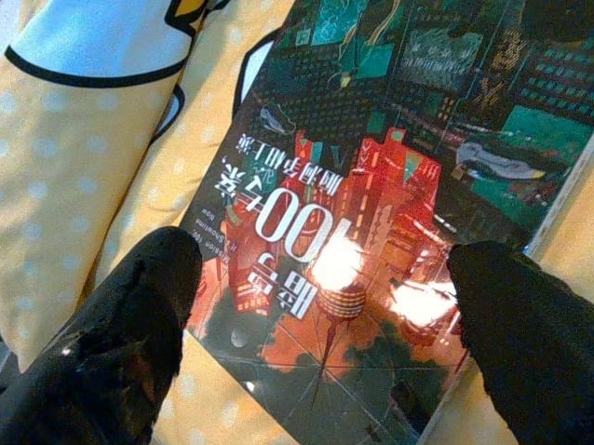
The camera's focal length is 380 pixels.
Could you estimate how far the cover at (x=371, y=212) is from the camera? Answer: ~0.143 m.
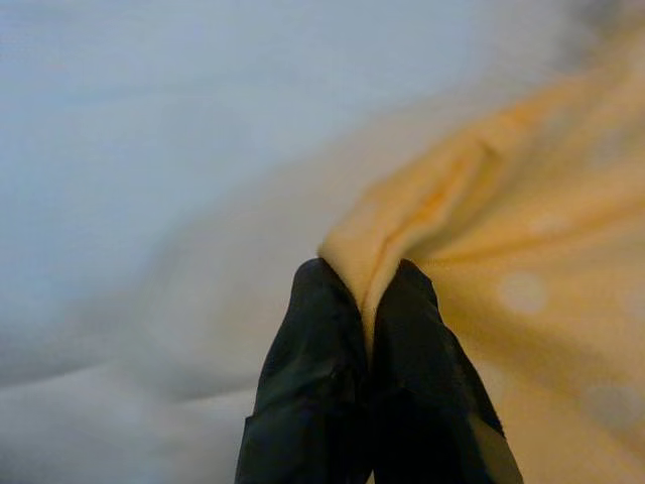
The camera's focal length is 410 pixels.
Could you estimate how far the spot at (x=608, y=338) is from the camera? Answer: ~0.103 m.
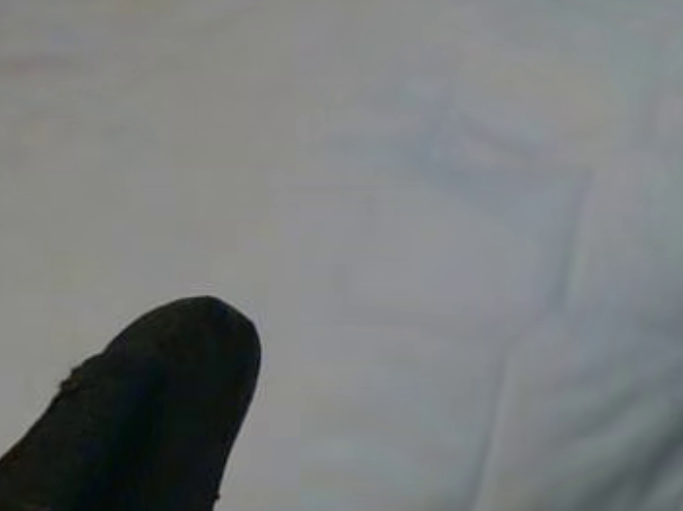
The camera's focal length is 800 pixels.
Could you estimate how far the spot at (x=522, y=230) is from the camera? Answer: ~0.403 m.
